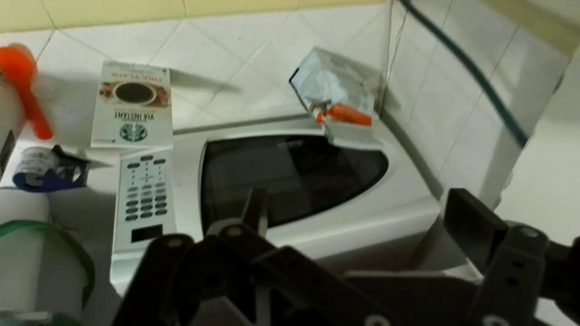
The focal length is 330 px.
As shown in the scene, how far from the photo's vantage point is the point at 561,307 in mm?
114

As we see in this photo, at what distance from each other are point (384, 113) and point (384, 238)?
0.865 ft

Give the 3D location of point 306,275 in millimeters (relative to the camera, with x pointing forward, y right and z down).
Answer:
(86, 4, 29)

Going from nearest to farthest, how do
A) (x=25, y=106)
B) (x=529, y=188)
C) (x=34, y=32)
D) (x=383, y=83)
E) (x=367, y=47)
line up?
1. (x=529, y=188)
2. (x=34, y=32)
3. (x=25, y=106)
4. (x=367, y=47)
5. (x=383, y=83)

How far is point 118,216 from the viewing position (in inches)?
17.43

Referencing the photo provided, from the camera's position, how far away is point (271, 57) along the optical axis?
0.52 meters

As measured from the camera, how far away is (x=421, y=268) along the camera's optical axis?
1.936ft

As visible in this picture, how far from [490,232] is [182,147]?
46.8cm

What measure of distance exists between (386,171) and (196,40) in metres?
0.34

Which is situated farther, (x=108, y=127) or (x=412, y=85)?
(x=412, y=85)

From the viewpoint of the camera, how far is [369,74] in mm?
603

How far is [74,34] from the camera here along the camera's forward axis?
16.56 inches

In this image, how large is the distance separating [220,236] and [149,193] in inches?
15.80

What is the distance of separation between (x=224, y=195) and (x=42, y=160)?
0.935 feet

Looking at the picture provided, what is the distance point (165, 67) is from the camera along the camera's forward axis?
0.48m

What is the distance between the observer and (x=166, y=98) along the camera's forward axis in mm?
438

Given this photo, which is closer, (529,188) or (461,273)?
(529,188)

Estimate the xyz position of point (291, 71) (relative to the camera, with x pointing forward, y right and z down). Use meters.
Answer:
(0.551, -0.002, -0.155)

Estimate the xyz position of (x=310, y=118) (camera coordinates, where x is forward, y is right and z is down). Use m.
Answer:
(0.620, 0.034, -0.086)

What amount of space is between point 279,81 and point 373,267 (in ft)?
1.17

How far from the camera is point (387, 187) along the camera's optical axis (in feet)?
1.66

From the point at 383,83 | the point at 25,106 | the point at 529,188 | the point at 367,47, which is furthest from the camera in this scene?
the point at 383,83

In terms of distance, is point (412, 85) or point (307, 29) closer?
point (307, 29)
